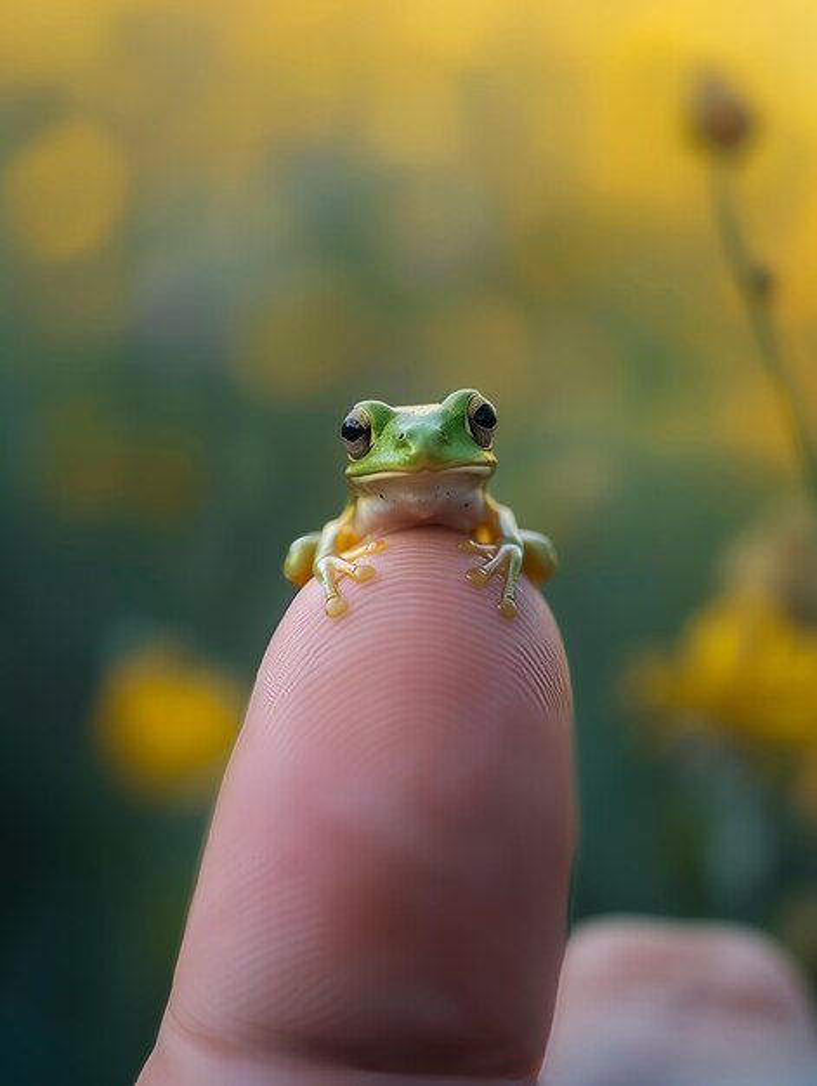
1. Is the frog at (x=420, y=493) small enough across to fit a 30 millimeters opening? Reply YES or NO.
YES
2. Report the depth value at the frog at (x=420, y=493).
That's 9.8 centimeters.
